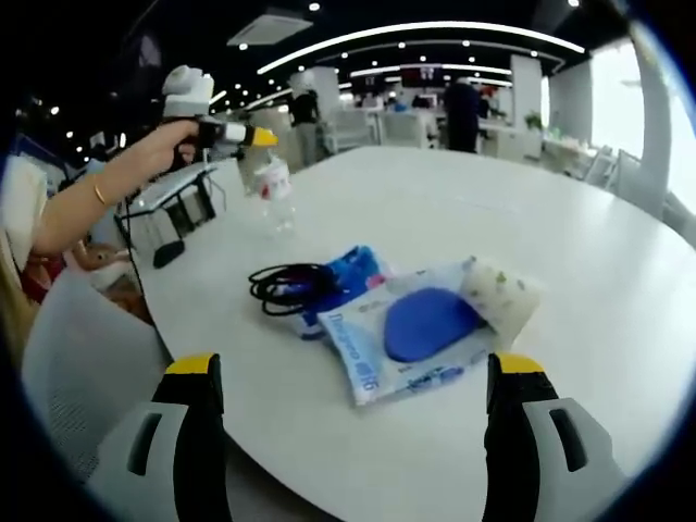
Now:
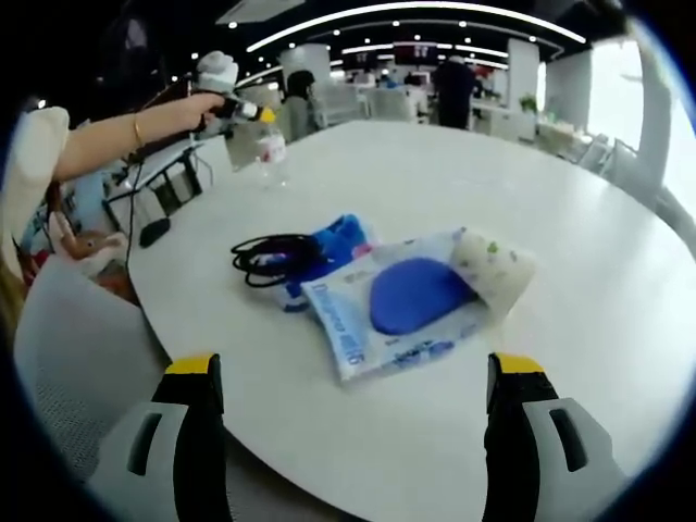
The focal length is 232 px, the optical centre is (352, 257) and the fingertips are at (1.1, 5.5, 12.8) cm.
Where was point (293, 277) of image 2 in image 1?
[309, 307]
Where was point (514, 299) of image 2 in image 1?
[521, 326]
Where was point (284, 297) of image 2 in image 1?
[300, 325]
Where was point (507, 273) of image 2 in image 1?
[514, 301]
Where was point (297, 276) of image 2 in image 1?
[313, 306]
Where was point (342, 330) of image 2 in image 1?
[357, 357]
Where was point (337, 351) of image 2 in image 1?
[353, 378]
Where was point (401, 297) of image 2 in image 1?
[414, 326]
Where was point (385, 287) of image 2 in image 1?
[398, 317]
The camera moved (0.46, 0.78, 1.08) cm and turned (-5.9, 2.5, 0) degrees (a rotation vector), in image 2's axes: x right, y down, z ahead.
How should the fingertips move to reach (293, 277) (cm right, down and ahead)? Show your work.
Same point in image 1: (309, 307)
Lens distortion: small
With the camera's turn undone = (309, 307) rotated by (5.9, -2.5, 0) degrees = (299, 283)
Disparity in x = 299 - 293 = 6 px, too small to triangulate
Estimated depth ≈ 23.8 cm
Right of the camera ≈ -6.3 cm
Down from the camera ≈ 2.2 cm
From the fingertips = (right, down, depth) - fingertips = (-6.3, 2.2, 23.8) - (1.1, 5.5, 12.8) = (-7.4, -3.3, 11.0) cm
Would closing now pinch that exact spot? no
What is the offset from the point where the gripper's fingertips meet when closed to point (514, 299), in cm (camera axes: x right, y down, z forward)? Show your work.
Same point in image 1: (521, 326)
Lens distortion: too large to triangulate
Estimated depth ≈ 15.3 cm
Right of the camera ≈ 13.3 cm
Down from the camera ≈ 3.5 cm
From the fingertips = (right, down, depth) - fingertips = (13.3, 3.5, 15.3) - (1.1, 5.5, 12.8) = (12.2, -2.0, 2.5) cm
Would closing now pinch that exact spot? no
